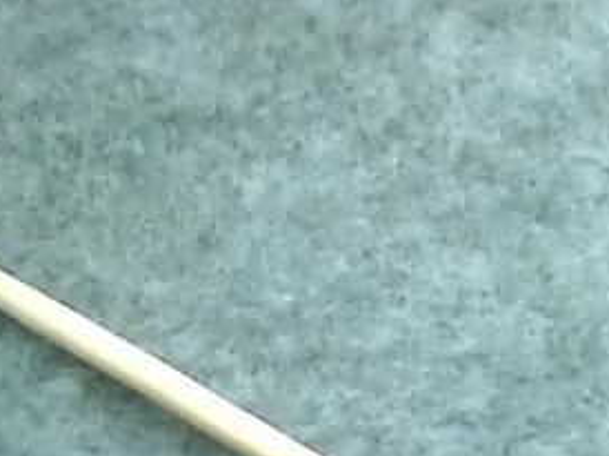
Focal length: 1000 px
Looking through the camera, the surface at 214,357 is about 0.155 m away.
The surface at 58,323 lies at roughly 0.154 m from the camera.
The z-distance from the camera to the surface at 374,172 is 0.165 m.
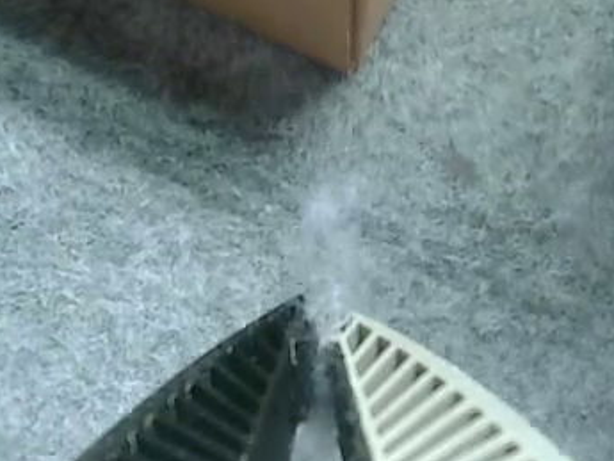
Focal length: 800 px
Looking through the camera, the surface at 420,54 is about 0.193 m away.
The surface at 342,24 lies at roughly 0.164 m from the camera.
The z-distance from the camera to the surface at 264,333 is 0.132 m.
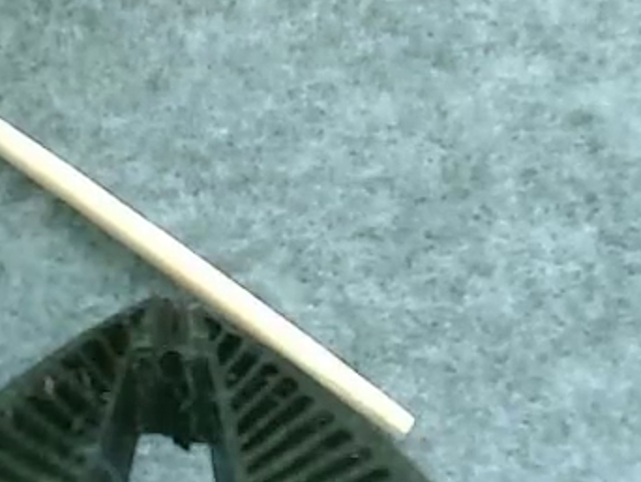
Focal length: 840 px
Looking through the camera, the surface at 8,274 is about 0.148 m away.
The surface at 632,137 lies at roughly 0.160 m from the camera.
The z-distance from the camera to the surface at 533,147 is 0.158 m.
